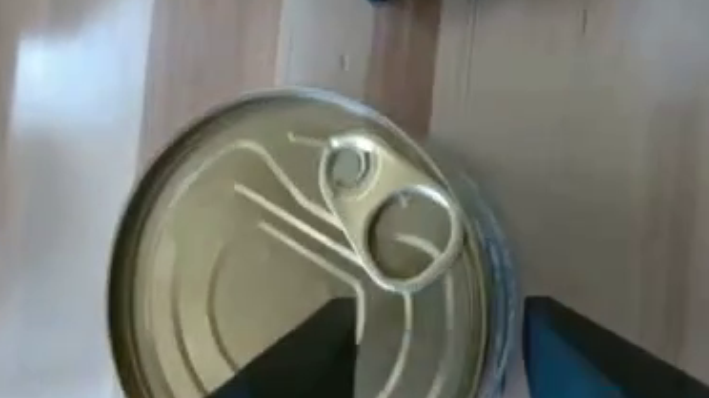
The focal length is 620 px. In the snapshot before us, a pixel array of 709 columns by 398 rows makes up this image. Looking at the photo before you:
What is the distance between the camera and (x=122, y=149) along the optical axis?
7.31 inches

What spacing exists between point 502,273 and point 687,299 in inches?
1.46

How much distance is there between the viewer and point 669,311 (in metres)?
0.120

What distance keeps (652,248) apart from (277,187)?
77mm

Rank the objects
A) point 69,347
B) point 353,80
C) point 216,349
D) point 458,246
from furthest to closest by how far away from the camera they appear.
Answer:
point 69,347 > point 353,80 > point 216,349 > point 458,246

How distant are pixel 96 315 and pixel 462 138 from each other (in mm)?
121

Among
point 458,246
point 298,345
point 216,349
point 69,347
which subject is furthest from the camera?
point 69,347

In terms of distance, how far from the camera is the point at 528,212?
0.134 meters

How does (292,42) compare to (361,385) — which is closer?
(361,385)

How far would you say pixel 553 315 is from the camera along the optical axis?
9.5 centimetres

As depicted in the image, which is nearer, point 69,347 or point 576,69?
point 576,69

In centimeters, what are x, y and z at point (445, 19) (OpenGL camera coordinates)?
(2.1, 4.2, -14.5)

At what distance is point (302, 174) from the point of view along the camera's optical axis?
11.9 cm

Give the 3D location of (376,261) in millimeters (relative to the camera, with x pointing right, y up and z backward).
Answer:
(4, -11, -112)

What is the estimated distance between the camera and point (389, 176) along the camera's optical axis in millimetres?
110

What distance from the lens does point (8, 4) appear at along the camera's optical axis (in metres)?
0.211

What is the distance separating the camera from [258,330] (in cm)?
12.6

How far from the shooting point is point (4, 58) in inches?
8.27

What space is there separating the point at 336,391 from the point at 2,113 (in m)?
0.178

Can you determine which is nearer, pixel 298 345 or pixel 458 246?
pixel 298 345

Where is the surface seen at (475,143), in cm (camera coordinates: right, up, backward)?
(2.8, 1.2, -14.0)

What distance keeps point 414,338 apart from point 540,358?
26 mm

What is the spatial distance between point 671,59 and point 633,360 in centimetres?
7.4
